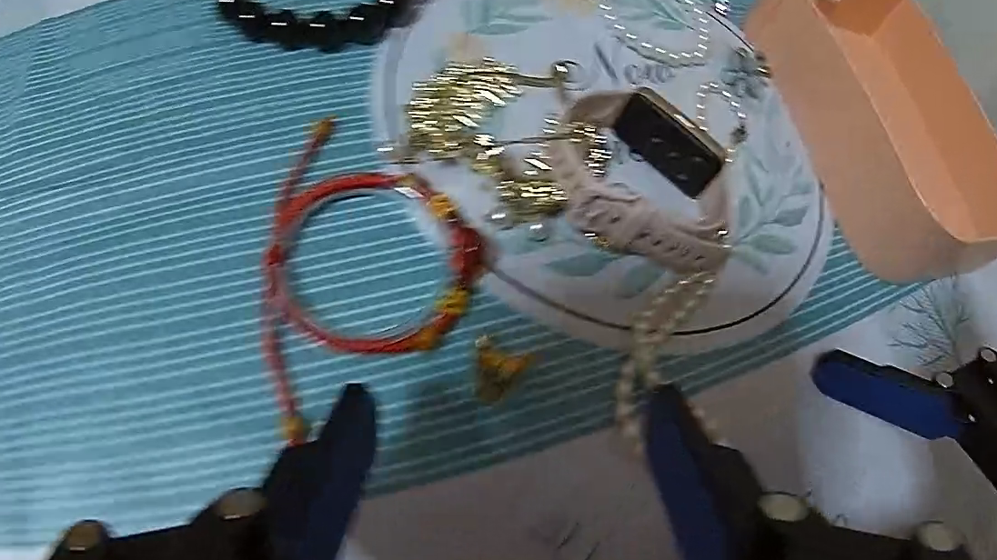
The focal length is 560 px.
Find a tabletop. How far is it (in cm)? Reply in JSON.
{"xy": [98, 204], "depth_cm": 16.0}
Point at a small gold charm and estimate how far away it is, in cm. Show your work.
Pixel: (498, 372)
Edges: (483, 400), (505, 350)
Size in pixels = √((505 - 483)² + (400 - 350)²) = 55 px
True size ≈ 1.6 cm
Distance from the camera = focal length · true size / size in pixels = 560 · 1.6 / 55 = 16.3 cm
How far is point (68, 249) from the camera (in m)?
0.15
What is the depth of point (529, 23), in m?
0.23
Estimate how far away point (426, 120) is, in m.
0.20
